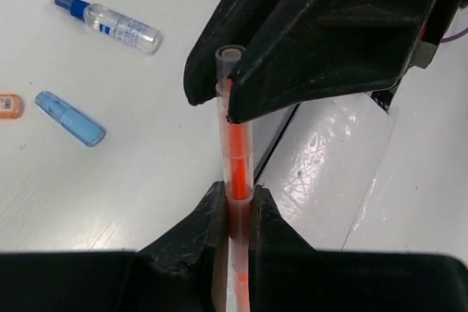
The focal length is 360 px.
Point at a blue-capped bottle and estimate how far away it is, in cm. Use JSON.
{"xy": [114, 24], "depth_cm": 44.5}
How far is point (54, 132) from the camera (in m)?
0.418
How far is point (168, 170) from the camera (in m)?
0.448
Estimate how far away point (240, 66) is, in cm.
10.0
